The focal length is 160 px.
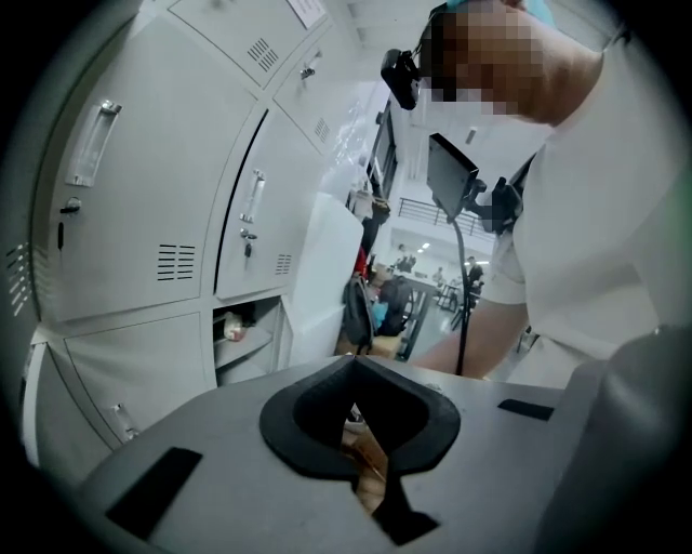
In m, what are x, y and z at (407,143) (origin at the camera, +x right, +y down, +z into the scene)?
(1.724, -4.025, 4.021)

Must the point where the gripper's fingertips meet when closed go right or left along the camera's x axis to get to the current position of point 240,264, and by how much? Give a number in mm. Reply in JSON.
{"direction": "left", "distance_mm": 253}

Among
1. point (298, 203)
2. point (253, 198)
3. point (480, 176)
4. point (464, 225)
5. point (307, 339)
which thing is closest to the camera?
point (253, 198)

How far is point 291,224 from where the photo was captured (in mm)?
456

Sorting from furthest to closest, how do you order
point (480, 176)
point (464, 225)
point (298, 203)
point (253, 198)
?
point (464, 225) → point (480, 176) → point (298, 203) → point (253, 198)

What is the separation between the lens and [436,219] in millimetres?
5369

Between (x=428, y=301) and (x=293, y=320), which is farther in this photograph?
(x=428, y=301)

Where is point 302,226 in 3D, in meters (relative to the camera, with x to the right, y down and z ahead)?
(-0.156, -0.161, 0.510)

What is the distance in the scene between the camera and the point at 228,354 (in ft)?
1.384

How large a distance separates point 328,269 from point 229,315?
0.430m

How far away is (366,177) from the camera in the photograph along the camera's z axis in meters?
1.253

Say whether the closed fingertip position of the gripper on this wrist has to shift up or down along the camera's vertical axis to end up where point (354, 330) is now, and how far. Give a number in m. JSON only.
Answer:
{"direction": "down", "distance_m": 0.281}

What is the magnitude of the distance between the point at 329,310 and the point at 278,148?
2.380ft

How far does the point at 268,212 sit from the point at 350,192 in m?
1.069

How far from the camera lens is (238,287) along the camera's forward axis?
0.335 metres

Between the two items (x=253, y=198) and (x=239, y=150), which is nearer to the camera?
(x=239, y=150)

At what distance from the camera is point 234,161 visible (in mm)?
236

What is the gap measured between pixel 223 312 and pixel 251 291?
0.197m

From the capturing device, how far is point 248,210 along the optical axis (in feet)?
0.998

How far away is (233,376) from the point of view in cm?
53.7

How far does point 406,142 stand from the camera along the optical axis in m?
3.971

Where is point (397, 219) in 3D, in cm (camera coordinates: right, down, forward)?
(169.5, -204.3, 558.9)

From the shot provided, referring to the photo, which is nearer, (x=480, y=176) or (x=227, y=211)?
(x=227, y=211)

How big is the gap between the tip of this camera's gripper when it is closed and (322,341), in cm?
78.8

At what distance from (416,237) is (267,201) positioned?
5712 millimetres

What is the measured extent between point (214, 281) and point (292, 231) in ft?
0.859

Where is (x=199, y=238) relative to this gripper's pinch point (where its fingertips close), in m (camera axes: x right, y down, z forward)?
(-0.278, -0.120, 0.119)
